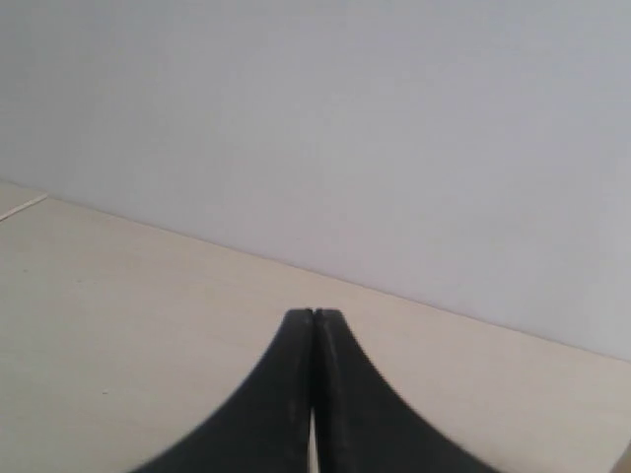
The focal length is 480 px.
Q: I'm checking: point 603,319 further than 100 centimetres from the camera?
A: no
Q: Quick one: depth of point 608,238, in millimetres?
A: 670
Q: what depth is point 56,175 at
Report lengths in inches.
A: 28.3
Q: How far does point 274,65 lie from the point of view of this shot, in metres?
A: 0.635
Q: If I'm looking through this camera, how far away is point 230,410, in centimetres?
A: 7.3
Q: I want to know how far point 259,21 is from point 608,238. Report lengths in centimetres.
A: 55.0
